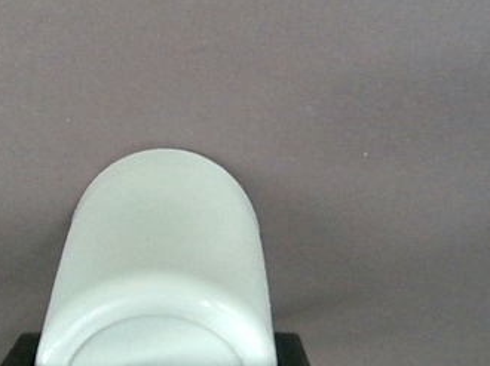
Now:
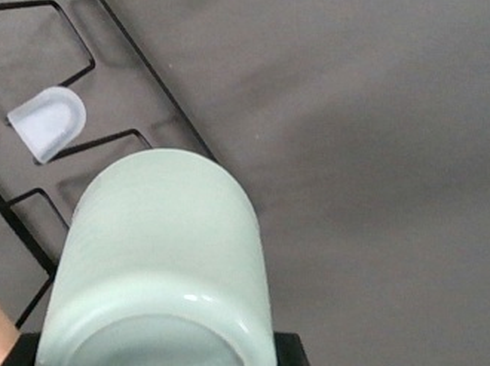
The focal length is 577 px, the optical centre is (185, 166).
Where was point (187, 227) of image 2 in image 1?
moved
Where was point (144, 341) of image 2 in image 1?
moved
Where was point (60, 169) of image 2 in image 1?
out of view
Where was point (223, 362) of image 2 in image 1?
moved
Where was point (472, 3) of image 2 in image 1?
out of view
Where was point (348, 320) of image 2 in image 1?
out of view
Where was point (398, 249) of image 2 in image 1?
out of view
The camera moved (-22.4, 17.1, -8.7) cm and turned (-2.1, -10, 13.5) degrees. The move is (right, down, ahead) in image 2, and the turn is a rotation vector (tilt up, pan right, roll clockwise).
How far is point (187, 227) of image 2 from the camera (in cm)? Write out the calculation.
In image 1: it moved, so can't triangulate
Depth by eye ≈ 15.0 cm
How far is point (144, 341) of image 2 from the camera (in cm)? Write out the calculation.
In image 1: it moved, so can't triangulate
Depth by eye ≈ 12.5 cm
